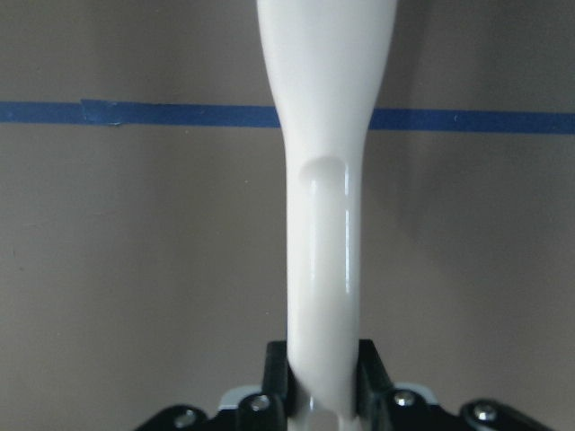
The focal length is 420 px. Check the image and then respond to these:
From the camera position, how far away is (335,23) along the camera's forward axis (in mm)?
124

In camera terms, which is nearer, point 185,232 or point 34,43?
point 34,43

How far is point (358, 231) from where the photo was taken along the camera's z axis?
0.14 m

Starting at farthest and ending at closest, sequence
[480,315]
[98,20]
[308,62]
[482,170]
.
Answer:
[480,315] > [482,170] > [98,20] > [308,62]

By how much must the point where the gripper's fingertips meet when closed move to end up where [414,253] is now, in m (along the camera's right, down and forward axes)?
(0.054, -0.038, 0.061)

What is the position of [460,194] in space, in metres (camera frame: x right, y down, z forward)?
(0.083, -0.009, 0.207)

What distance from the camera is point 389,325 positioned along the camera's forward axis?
24.1cm

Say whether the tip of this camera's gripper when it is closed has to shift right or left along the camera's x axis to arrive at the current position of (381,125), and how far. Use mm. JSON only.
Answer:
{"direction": "right", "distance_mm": 30}

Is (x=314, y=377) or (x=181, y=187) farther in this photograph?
(x=181, y=187)

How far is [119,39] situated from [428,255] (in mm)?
181

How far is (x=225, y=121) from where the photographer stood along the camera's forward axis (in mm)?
193

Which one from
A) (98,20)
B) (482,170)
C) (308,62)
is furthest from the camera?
(482,170)

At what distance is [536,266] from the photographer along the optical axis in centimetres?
22.4

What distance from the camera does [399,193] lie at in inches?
8.13

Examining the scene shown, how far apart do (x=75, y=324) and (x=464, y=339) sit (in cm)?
23.0

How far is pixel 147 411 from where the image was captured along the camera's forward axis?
273 millimetres

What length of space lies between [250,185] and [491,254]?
0.13 metres

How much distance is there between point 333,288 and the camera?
5.20 inches

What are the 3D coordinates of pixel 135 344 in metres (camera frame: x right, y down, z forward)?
(-0.095, 0.079, 0.250)

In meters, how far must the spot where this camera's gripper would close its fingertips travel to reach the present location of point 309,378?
0.03

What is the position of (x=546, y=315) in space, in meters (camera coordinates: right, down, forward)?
(0.146, 0.059, 0.237)

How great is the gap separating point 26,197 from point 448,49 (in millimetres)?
214

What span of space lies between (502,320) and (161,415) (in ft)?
0.67

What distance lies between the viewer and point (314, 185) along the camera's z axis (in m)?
0.13

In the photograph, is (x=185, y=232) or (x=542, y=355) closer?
(x=185, y=232)

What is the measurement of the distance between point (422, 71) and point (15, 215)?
0.21 metres

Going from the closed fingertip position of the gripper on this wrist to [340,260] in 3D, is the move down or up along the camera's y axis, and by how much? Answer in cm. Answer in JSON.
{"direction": "up", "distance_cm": 4.5}
